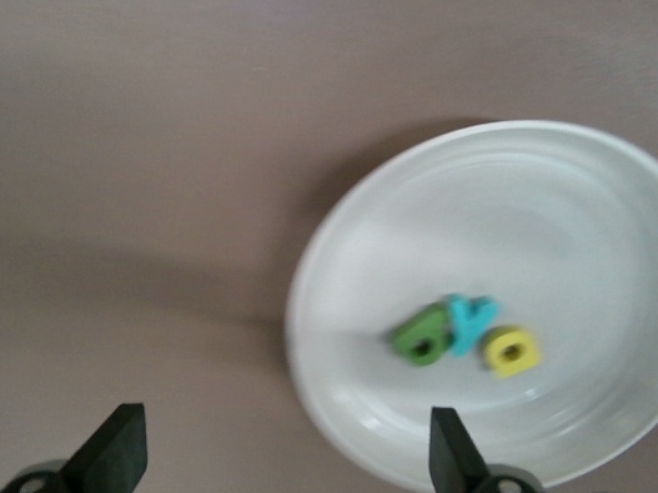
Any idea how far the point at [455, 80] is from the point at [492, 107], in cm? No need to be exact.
Somewhere around 2 centimetres.

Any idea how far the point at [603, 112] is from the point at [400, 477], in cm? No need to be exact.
Somewhere around 21 centimetres.

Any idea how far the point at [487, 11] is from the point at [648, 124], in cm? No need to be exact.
Somewhere around 9 centimetres.

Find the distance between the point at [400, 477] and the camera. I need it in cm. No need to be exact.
Roughly 26 centimetres.

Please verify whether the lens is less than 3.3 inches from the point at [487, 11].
nope

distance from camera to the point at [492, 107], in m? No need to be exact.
I'd say 0.22 metres.

